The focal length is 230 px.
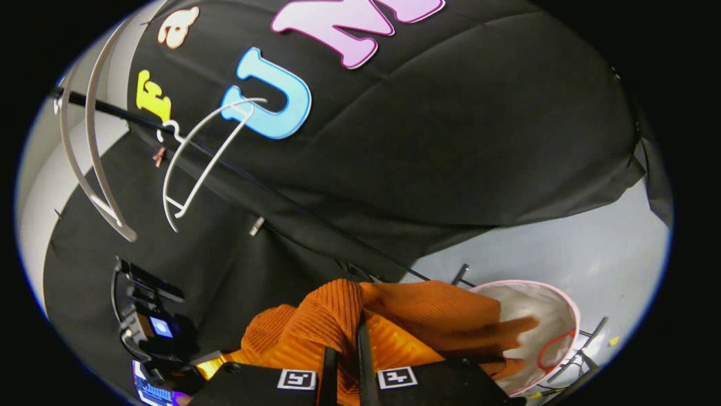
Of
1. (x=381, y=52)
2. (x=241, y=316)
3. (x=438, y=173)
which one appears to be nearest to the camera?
(x=381, y=52)

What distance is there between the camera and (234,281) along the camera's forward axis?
35.07 inches

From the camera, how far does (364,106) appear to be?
52.5 centimetres

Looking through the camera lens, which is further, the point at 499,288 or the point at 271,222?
the point at 271,222

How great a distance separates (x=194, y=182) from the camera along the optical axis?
0.806 meters

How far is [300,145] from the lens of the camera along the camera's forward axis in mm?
651

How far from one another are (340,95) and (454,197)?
54.2cm

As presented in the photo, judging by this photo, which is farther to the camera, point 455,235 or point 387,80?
point 455,235

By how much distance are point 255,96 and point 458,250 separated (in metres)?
1.282

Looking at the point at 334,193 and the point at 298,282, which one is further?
the point at 298,282

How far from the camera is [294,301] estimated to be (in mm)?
1012

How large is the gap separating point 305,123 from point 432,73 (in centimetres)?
38.1

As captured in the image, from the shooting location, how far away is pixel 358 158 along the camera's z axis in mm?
669

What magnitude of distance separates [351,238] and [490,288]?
442 mm

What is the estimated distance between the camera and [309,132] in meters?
0.610

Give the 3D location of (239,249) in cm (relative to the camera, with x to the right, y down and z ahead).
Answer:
(-57.6, 24.7, 92.1)

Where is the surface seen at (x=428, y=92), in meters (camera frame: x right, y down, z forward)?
(0.173, -0.309, 0.461)

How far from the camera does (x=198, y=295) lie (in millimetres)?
811

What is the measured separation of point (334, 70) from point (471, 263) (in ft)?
3.914

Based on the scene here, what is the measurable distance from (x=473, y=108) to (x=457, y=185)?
31.3 centimetres

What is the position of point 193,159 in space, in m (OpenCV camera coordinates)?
(-0.746, -0.236, 0.767)

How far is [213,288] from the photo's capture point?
84.8cm

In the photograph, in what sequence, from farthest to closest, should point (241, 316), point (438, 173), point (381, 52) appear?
1. point (241, 316)
2. point (438, 173)
3. point (381, 52)
